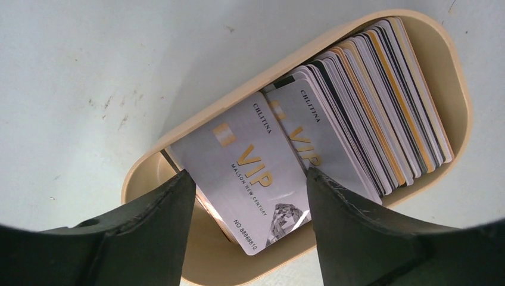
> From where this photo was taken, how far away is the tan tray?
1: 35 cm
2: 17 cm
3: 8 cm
2: 17 cm
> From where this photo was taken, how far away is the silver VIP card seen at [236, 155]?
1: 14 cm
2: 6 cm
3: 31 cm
1: 14 cm
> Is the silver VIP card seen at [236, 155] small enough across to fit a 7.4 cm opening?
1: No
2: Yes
2: Yes
